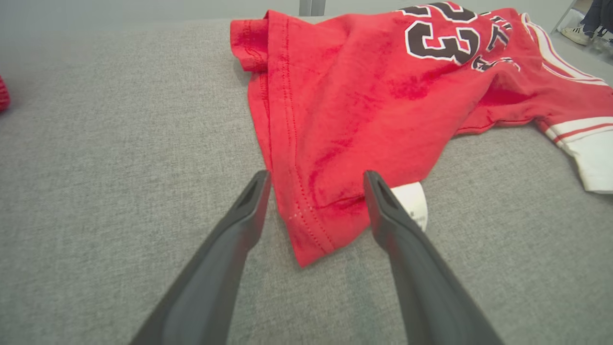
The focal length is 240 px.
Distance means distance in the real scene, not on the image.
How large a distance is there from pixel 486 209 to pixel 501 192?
0.82 inches

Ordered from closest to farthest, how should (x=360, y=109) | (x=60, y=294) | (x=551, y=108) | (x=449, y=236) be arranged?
(x=60, y=294), (x=449, y=236), (x=360, y=109), (x=551, y=108)

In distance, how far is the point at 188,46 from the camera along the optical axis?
0.780ft

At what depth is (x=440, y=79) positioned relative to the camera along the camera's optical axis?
0.677 ft

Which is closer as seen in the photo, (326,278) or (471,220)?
(326,278)

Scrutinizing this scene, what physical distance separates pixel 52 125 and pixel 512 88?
1.190 feet

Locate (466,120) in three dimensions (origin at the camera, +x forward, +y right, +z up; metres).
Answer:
(0.179, 0.125, 0.034)

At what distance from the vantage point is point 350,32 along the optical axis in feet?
0.64

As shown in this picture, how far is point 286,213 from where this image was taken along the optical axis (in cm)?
11.5

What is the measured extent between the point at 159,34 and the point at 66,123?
0.16 m

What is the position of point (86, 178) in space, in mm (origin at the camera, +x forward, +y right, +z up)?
(130, -128, -8)

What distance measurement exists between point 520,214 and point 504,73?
0.12 meters

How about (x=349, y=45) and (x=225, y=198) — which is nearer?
(x=225, y=198)

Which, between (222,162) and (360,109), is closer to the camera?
(222,162)

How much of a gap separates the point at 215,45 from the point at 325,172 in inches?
7.86

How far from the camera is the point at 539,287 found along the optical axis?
12.4 cm

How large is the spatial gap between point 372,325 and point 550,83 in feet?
1.05

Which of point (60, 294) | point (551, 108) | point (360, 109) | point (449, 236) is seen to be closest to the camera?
point (60, 294)

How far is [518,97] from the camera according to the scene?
0.670 ft

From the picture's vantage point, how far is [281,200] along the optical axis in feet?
0.40

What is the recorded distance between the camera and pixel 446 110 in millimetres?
159

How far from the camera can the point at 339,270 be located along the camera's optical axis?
0.12 metres

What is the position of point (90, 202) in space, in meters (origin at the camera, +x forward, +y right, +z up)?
(0.122, -0.117, -0.021)
